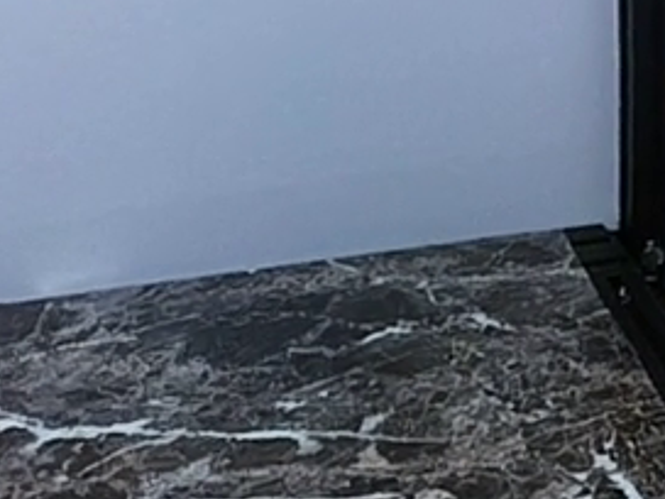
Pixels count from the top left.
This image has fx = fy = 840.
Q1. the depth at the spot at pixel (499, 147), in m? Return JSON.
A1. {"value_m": 0.512}

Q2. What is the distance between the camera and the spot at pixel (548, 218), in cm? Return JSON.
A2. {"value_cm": 53.2}

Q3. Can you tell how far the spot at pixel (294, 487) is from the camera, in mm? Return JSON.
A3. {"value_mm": 323}

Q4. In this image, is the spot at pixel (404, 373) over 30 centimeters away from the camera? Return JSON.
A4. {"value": true}

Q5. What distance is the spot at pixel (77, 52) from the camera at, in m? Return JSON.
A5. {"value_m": 0.482}

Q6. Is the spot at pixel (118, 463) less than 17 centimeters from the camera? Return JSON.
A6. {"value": false}

